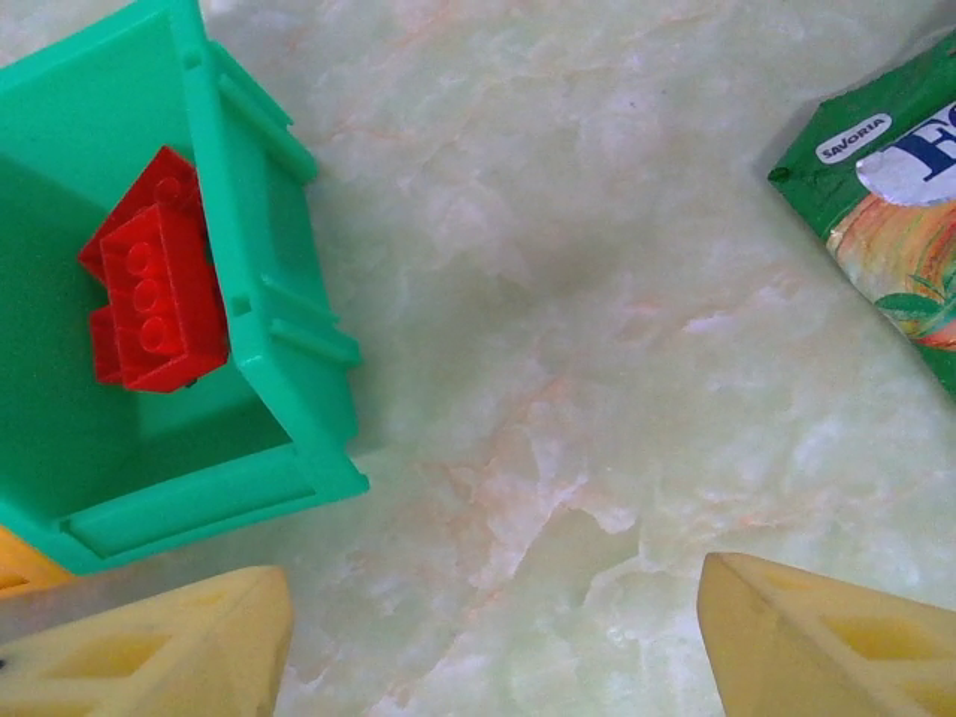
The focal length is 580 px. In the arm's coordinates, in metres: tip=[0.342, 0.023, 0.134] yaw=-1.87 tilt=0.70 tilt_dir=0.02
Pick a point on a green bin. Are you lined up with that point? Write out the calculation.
Green bin: at (284, 344)
Going straight down, the gripper lands at: (580, 533)
Error right in the image ≈ -0.078 m
Error up in the image ≈ 0.061 m
Image right, in the arm's axes = (cos(yaw), sin(yaw)) = (cos(-1.87), sin(-1.87)) = (-0.295, -0.956)
Image up, in the arm's axes = (-sin(yaw), cos(yaw)) = (0.956, -0.295)
Move = error right × image right + error up × image up = -0.078 × (-0.295, -0.956) + 0.061 × (0.956, -0.295) = (0.081, 0.057) m
New position = tip + move = (0.342, 0.023) + (0.081, 0.057) = (0.423, 0.080) m
Length of the move = √(0.081² + 0.057²) = 0.099 m
Lined up (within 0.02 m)? 0.099 ≥ 0.02, so no
